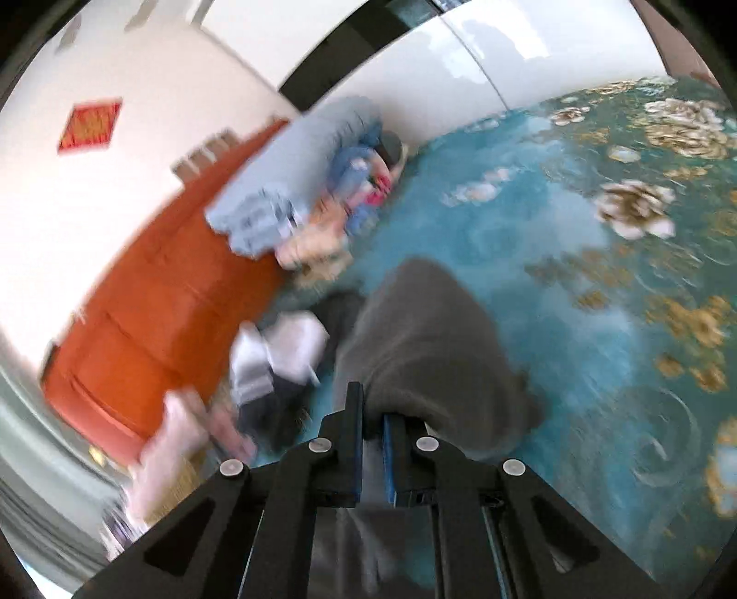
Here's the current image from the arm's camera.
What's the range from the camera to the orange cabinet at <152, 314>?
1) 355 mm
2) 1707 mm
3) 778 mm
3)
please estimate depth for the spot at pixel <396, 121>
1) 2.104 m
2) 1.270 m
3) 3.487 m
2)
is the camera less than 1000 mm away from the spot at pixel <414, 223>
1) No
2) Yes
2)
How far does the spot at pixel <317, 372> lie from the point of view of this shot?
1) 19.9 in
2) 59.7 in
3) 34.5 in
1)
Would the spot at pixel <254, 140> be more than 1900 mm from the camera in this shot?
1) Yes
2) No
2)
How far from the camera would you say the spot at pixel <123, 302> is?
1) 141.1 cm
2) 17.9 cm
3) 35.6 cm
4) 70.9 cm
4)
